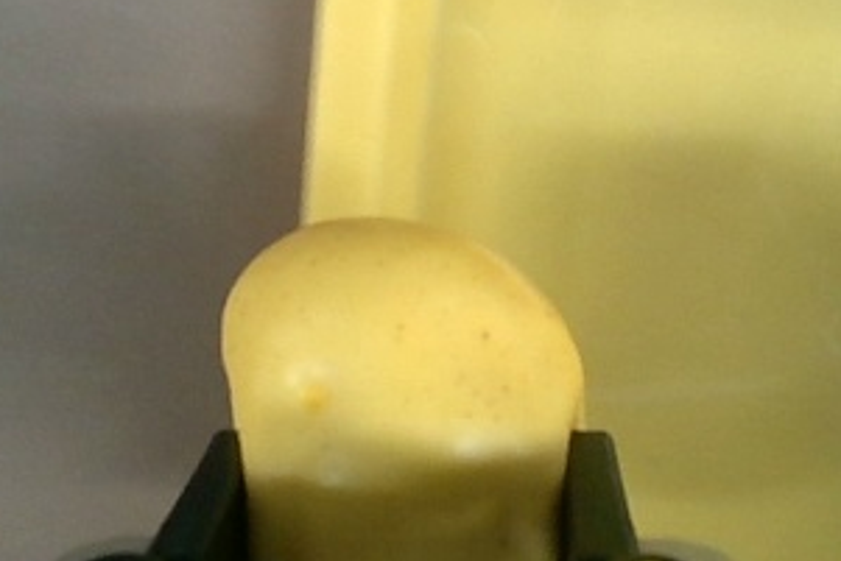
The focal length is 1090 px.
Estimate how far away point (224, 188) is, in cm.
24.8
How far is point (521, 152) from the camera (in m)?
0.25
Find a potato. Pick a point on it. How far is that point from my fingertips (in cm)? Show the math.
Where the fingertips would meet: pixel (412, 538), depth: about 16.4 cm
Potato: pixel (403, 383), depth: about 12.8 cm
Forward = object depth - fingertip depth = 12.8 - 16.4 = -3.6 cm
Right of the fingertips: about 0.1 cm
Down from the fingertips: about -3.2 cm
Straight-line distance = sqrt(forward^2 + right^2 + down^2) = sqrt((-3.6)^2 + 0.1^2 + (-3.2)^2) = 4.8 cm
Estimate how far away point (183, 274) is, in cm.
25.3
